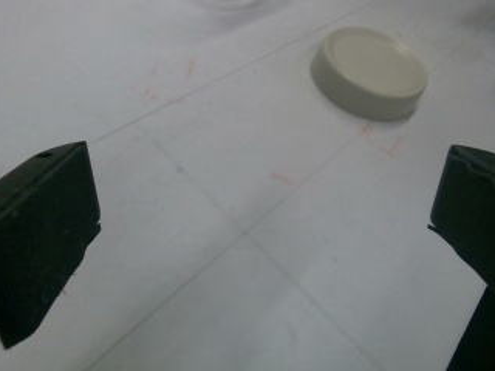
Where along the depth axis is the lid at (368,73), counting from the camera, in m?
0.232 m

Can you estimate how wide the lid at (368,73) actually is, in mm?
78 mm

